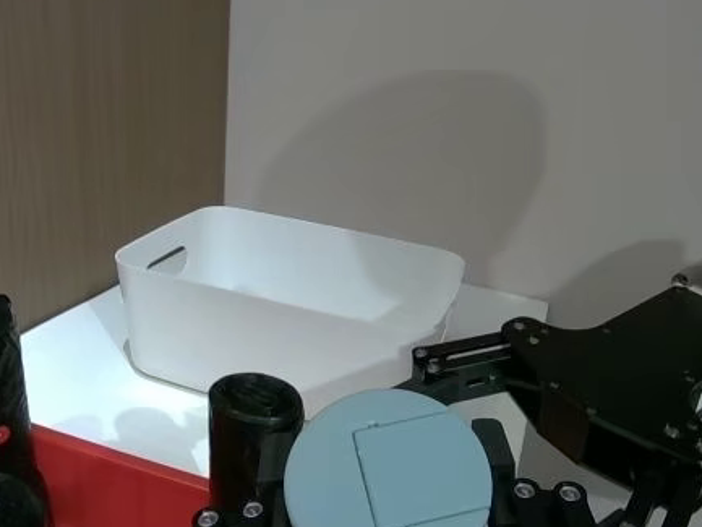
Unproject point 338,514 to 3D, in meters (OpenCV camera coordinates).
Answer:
(-0.003, 0.060, 0.155)

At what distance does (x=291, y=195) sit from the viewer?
0.910 metres

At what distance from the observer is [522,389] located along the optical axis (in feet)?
0.805

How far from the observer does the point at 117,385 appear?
1.921 ft

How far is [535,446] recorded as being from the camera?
35.25 inches

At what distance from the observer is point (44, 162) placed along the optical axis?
2.039ft

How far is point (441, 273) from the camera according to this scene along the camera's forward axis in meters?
0.675

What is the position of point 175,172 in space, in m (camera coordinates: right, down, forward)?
(-0.228, -0.119, 0.832)

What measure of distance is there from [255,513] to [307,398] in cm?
38.7

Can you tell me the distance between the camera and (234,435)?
0.976ft

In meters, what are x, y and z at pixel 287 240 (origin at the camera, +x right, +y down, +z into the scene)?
(-0.070, -0.026, 0.711)

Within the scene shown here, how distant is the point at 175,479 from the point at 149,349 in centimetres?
21.6

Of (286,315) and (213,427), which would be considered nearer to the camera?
(213,427)

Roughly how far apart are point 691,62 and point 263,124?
53.6 centimetres

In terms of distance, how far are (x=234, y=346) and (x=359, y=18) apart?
46.5 centimetres

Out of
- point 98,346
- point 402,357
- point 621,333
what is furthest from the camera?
point 98,346

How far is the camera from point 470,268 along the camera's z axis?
85.0cm

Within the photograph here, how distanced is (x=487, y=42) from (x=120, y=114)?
0.429 meters

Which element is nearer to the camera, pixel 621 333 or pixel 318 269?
pixel 621 333

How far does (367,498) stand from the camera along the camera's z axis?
0.515 feet

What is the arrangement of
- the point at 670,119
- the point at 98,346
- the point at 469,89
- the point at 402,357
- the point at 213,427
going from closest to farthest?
1. the point at 213,427
2. the point at 402,357
3. the point at 98,346
4. the point at 670,119
5. the point at 469,89

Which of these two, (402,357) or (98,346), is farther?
(98,346)

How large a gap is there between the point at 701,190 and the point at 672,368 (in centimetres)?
57.2
